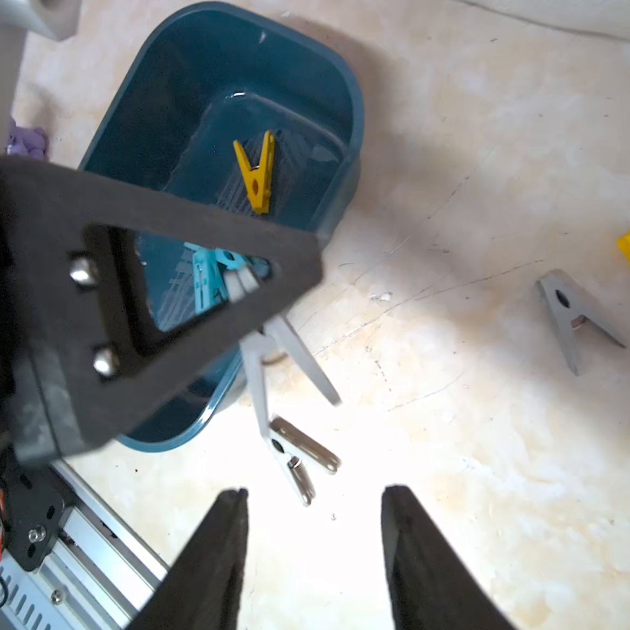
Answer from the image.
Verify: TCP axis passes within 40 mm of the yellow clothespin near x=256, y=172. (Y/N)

N.

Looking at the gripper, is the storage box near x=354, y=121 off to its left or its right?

Right.

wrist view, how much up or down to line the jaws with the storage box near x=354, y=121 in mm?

86 mm up.

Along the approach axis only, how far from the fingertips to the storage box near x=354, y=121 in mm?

148 mm.

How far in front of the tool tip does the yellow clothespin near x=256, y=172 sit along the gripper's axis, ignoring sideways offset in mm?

211 mm.

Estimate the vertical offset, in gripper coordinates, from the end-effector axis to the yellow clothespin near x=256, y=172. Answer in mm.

55 mm up.

